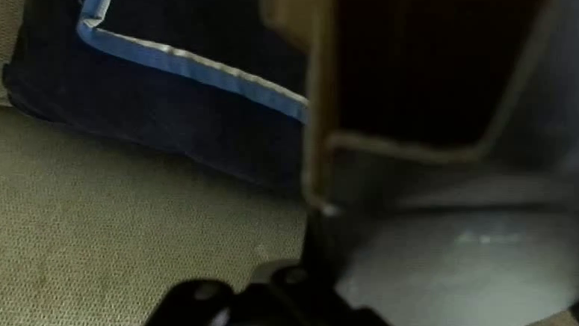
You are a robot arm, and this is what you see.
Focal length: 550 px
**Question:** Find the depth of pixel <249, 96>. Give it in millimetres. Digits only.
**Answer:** 421

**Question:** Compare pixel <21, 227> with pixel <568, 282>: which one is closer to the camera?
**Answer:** pixel <568, 282>

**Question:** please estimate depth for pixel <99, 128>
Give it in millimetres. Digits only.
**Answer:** 488

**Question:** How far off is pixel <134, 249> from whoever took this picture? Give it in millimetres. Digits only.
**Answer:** 480

